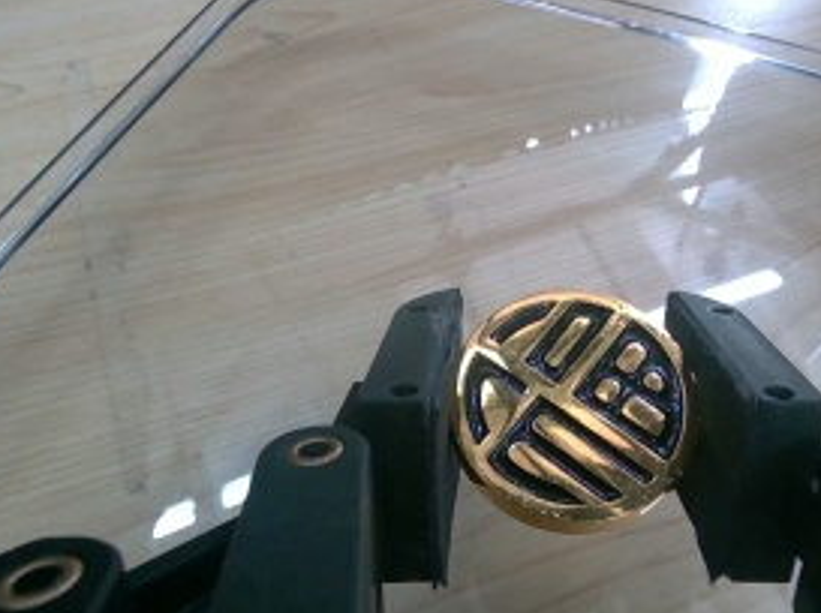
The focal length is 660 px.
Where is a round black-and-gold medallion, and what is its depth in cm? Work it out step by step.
Position in the image: (569, 386)
Edges: (572, 292), (572, 530)
Span in the image = 530 - 292 = 238 px
Real span ~ 3.6 cm
Distance = focal length * real span / span in the image = 660 * 3.6 / 238 = 10.0 cm
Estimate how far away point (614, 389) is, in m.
0.095
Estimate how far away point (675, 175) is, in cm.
18.7
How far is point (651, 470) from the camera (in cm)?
8.8
